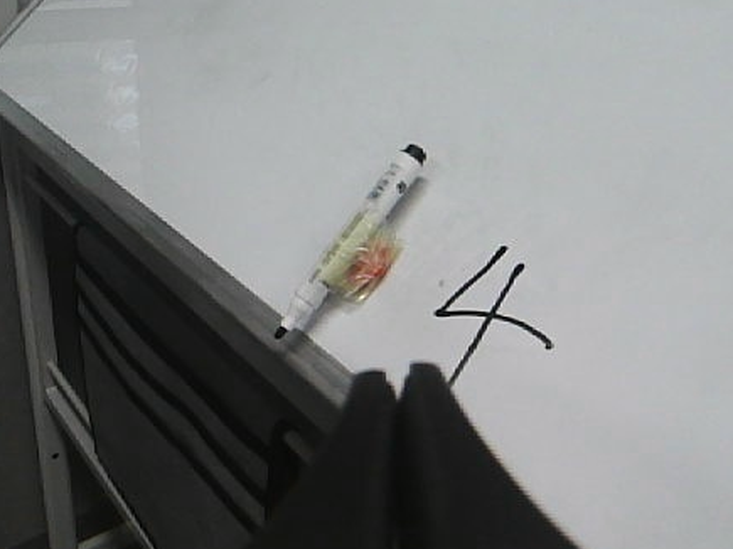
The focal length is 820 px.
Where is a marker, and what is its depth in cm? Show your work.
Position in the image: (405, 169)
Opposite edges: (279, 338), (420, 147)
Size in the image = sqrt((420 - 279)^2 + (338 - 147)^2) = 237 px
Physical size: about 13.1 cm
Depth = focal length * physical size / size in the image = 820 * 13.1 / 237 = 45.3 cm
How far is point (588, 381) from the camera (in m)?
0.36
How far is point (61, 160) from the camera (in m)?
0.71
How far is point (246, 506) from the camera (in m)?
0.65
